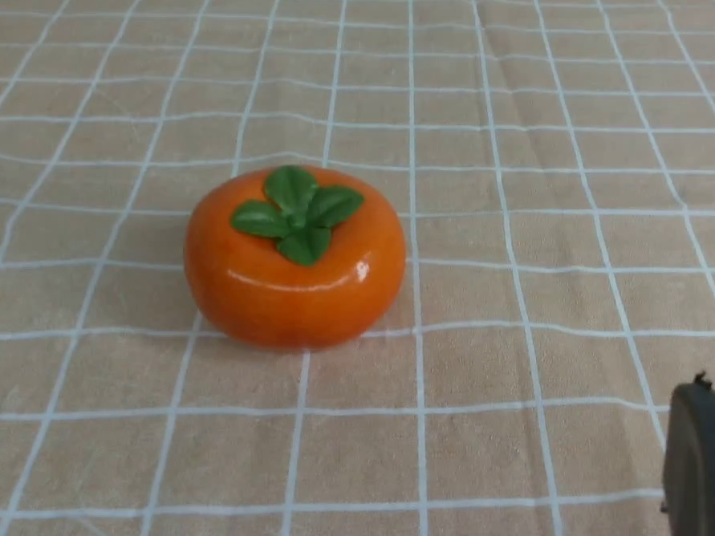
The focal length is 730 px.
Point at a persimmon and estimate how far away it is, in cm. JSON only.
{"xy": [296, 237], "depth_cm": 28.0}
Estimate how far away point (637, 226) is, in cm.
37.9
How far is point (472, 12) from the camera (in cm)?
53.5
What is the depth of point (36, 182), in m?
0.38
